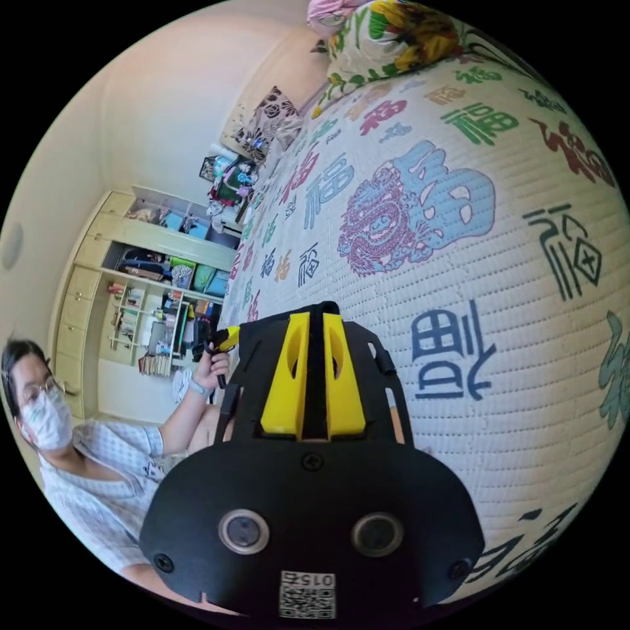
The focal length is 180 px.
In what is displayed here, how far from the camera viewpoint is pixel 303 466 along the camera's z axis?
0.044 m

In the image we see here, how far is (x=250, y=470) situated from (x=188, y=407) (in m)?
0.475

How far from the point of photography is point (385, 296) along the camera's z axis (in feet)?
0.490

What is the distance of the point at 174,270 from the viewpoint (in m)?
1.940

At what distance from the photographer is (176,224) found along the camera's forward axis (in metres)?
2.000

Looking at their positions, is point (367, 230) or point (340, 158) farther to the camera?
point (340, 158)

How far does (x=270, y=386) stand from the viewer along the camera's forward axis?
0.237 ft

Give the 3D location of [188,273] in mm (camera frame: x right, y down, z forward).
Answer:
(-1661, -599, 2040)

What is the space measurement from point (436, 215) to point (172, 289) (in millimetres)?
2599

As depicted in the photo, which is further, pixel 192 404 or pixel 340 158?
pixel 192 404

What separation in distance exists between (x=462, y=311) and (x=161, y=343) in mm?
2793

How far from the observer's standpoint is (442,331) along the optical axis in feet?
0.352

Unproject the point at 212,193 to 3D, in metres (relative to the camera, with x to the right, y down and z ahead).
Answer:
(-1.069, -1.300, 1.471)

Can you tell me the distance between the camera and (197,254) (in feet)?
6.810

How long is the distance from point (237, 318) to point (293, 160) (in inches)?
25.13

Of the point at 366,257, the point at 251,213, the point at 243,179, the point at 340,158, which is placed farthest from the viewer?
the point at 243,179

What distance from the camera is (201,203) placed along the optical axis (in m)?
1.856

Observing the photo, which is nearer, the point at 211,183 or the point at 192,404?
the point at 192,404

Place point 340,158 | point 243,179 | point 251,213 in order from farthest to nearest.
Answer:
1. point 243,179
2. point 251,213
3. point 340,158

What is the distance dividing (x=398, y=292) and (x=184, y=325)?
2.523 meters

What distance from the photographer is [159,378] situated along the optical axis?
1.861m

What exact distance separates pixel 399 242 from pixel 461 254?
0.186ft

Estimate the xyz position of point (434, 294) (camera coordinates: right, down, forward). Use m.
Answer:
(0.085, -0.018, 0.116)
